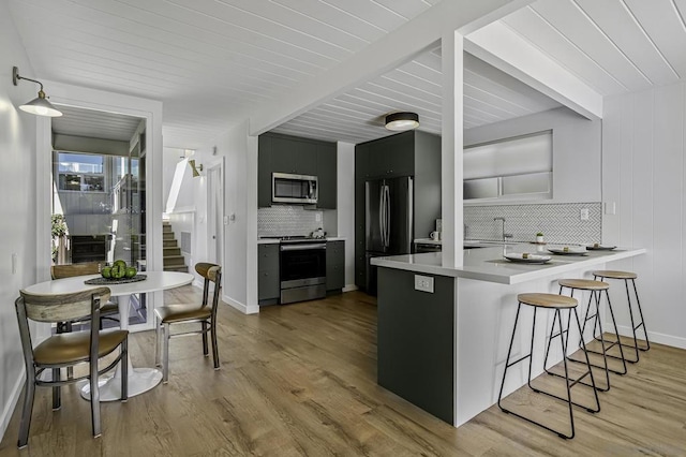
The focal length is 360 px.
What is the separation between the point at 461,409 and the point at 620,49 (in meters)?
2.85

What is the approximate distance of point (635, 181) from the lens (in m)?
3.58

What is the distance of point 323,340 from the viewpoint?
140 inches

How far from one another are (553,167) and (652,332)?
1903 mm

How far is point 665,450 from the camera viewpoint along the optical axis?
1.87 m

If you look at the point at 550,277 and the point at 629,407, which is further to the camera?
the point at 550,277

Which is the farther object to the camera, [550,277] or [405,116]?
[405,116]

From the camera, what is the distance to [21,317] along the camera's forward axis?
189 centimetres

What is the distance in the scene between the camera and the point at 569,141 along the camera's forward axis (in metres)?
4.04

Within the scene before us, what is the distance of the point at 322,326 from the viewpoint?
13.2ft

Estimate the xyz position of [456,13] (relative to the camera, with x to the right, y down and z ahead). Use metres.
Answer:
(0.65, -1.23, 2.09)

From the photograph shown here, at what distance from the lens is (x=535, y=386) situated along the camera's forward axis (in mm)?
2586

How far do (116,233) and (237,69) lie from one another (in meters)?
2.20

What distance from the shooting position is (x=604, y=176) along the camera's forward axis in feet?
12.4

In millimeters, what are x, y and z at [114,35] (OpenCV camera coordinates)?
(-1628, -1368, 2590)

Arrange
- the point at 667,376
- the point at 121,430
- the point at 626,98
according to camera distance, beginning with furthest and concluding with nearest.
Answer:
the point at 626,98 → the point at 667,376 → the point at 121,430

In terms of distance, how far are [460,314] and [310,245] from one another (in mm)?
3489

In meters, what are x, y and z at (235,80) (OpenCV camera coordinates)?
(-1.02, -1.39, 3.44)

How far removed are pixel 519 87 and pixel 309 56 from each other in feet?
6.69

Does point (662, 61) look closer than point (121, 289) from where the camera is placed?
No

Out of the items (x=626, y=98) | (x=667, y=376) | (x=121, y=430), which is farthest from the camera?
(x=626, y=98)

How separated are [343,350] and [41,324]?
9.42 feet

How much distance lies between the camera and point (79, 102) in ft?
11.9
